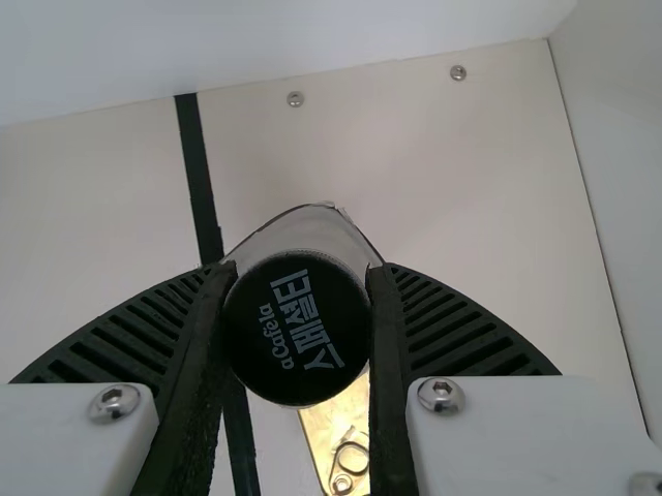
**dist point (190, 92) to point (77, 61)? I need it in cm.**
Roughly 8 centimetres in a straight line.

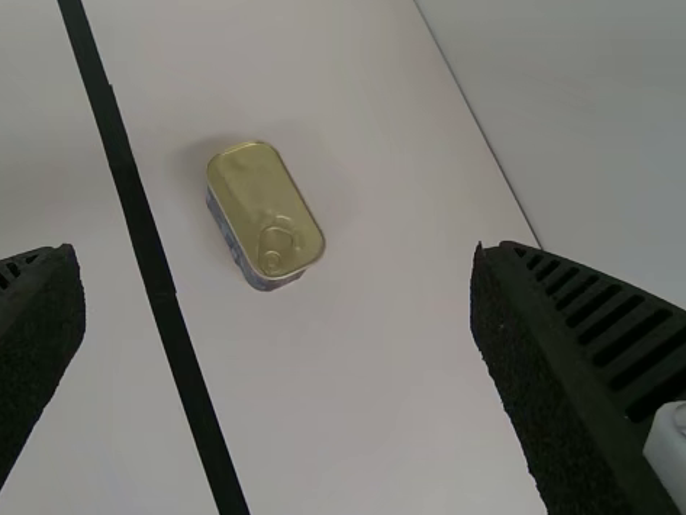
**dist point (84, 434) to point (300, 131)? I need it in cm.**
Roughly 28 centimetres in a straight line.

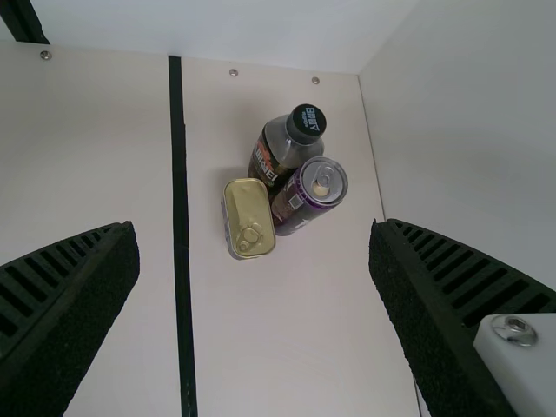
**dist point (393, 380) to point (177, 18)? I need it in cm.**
Roughly 57 centimetres in a straight line.

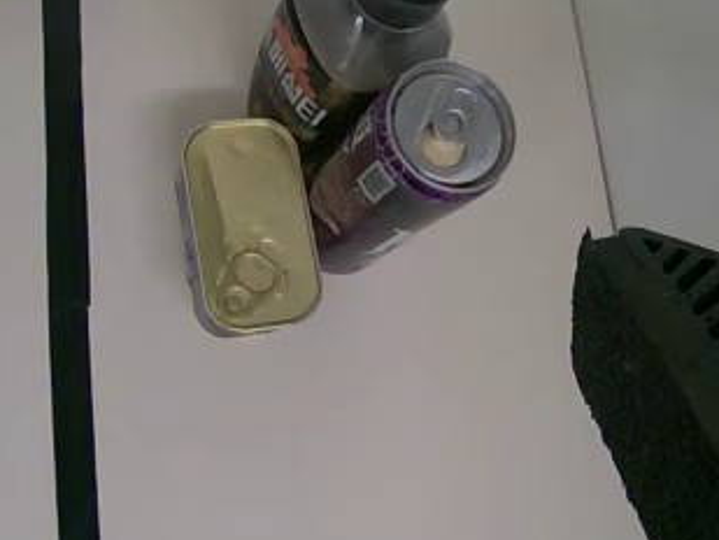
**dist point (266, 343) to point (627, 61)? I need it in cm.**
Roughly 27 centimetres in a straight line.

